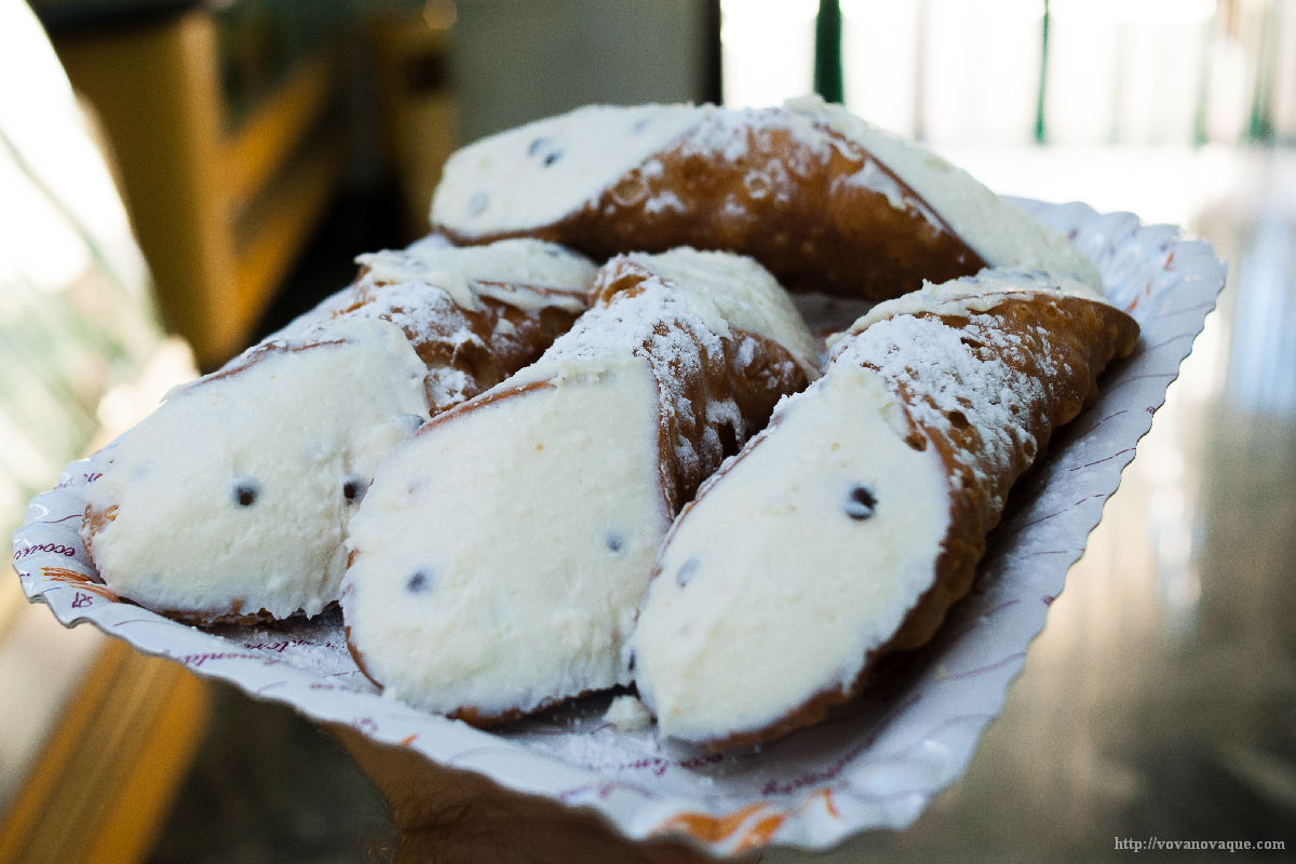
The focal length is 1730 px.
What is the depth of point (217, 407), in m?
0.337
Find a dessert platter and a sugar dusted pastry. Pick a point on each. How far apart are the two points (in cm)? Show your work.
Dessert platter: at (659, 472), depth ≈ 32.0 cm
Sugar dusted pastry: at (747, 197), depth ≈ 41.8 cm
Difference across the image ≈ 6.8 cm
Depth difference = 41.8 - 32.0 = 9.8 cm
Distance = √(difference across the image² + depth difference²) = √(6.8² + 9.8²) = 11.9 cm
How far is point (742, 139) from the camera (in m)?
0.422
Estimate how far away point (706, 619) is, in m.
0.289
